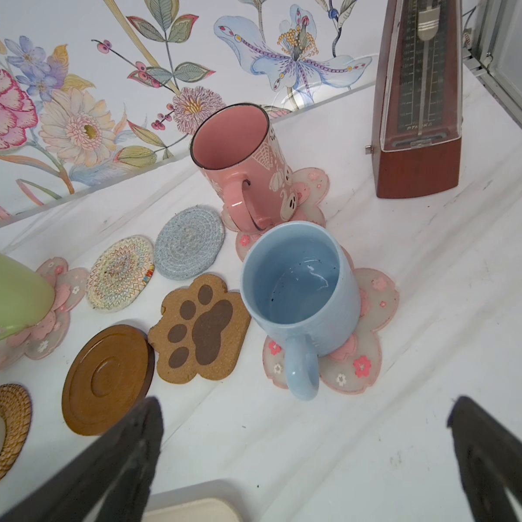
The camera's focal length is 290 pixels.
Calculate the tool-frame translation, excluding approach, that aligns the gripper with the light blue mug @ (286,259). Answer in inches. Left 0.5 in, then down 2.3 in
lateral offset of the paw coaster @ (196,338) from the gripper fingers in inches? Left 4.6 in
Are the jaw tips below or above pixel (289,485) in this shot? Above
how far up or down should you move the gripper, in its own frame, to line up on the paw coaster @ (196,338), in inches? Down 5.7 in
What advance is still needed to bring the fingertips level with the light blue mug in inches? 8.0 in
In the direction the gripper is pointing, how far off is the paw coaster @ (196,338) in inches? 7.4 in
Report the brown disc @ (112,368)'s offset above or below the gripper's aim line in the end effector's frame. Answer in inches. Down 7.0 in
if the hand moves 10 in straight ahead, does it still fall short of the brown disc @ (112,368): Nope
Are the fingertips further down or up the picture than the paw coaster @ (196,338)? Down
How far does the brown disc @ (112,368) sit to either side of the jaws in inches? Left 8.4 in
